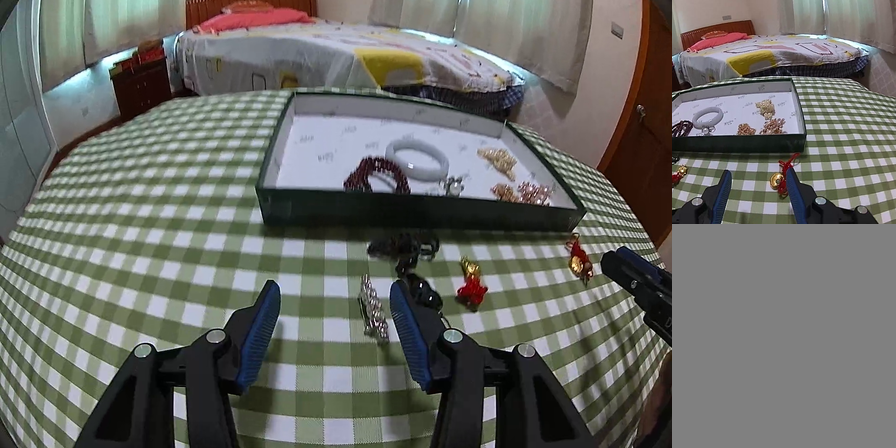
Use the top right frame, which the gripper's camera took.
[request] the depth at the green-checked bench at <870, 140>, in meters? Return JSON.
[reply] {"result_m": 0.226}
[request] the depth at the dark green tray at <724, 145>, in meters? Return JSON.
[reply] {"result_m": 0.191}
[request] the depth at the bed at <774, 54>, in meters? Return JSON.
[reply] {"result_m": 0.632}
[request] the depth at the spot at <791, 23>, in meters? Return JSON.
[reply] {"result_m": 1.812}
[request] the depth at the spot at <770, 75>, in meters? Return JSON.
[reply] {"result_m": 0.648}
[request] the depth at the spot at <850, 216>, in meters? Return JSON.
[reply] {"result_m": 0.062}
[request] Is the spot at <796, 154> more in the foreground than the spot at <706, 68>? Return JSON.
[reply] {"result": true}
[request] Which object has the greater depth, the spot at <725, 140> or the spot at <701, 38>? Return JSON.
[reply] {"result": "spot at <701, 38>"}
